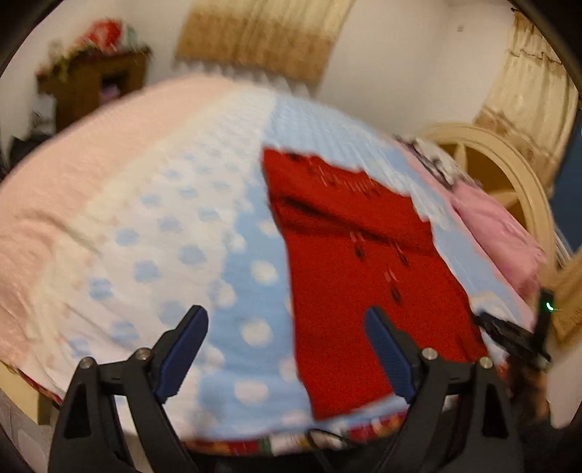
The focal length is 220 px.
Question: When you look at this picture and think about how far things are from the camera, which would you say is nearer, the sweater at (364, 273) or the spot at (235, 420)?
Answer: The closer one is the spot at (235, 420).

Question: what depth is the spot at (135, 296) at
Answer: Its depth is about 180 millimetres.

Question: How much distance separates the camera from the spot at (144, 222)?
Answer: Somewhere near 234 millimetres.

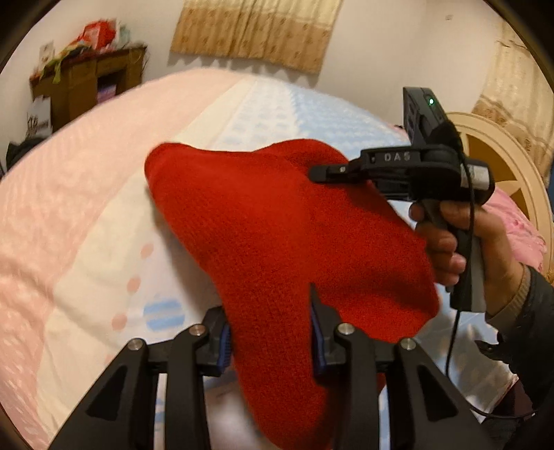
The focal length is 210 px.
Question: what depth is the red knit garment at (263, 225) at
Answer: Its depth is about 96 millimetres.

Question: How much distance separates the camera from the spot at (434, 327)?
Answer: Somewhere near 173 millimetres.

